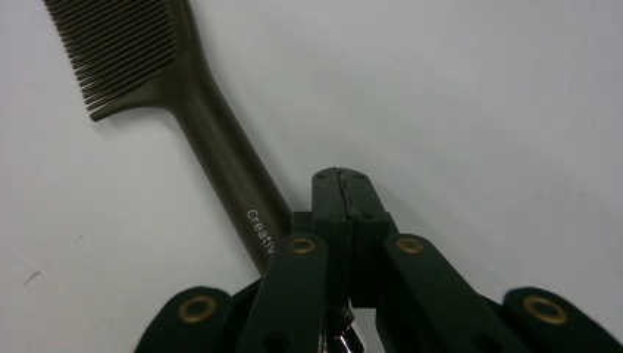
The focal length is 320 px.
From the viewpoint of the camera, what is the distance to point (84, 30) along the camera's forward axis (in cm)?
12.0

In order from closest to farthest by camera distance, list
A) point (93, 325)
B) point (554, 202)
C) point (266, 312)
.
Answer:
point (266, 312), point (93, 325), point (554, 202)

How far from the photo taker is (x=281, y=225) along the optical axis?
87 millimetres

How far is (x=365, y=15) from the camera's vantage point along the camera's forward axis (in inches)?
5.42

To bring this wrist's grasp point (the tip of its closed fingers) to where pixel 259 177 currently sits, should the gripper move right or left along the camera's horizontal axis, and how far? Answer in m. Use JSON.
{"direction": "left", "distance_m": 0.026}

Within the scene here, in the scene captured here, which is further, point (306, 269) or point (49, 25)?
point (49, 25)

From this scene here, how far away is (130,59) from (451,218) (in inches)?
5.27

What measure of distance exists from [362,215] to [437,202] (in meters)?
0.058

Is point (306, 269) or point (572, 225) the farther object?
point (572, 225)

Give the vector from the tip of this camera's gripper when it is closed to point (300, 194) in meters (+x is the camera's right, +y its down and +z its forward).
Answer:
(-0.013, 0.001, 0.007)

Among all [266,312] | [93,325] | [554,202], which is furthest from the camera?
[554,202]

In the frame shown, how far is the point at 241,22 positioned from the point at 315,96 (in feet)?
0.146

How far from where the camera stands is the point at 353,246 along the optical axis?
0.078 meters

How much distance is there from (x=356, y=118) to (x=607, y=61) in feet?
0.388

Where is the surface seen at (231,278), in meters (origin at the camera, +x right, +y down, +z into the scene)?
(-0.028, 0.036, 0.112)

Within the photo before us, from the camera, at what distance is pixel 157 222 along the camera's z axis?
0.375 ft

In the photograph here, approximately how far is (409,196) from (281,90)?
0.065m

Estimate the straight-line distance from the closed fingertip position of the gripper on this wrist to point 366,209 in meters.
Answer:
0.034

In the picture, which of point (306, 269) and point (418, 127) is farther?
point (418, 127)

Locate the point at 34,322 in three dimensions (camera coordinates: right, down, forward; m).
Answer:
(-0.091, 0.049, 0.105)

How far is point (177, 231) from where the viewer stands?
4.49 inches

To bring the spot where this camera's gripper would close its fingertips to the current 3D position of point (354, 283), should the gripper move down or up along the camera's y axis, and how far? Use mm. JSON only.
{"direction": "down", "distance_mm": 20}

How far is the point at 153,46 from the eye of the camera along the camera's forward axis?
11.6 centimetres

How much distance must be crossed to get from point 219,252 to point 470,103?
0.380 ft

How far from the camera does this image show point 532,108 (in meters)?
0.134

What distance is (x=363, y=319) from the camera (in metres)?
0.092

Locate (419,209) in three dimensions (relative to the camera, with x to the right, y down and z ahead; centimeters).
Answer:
(4.1, 1.3, 12.2)
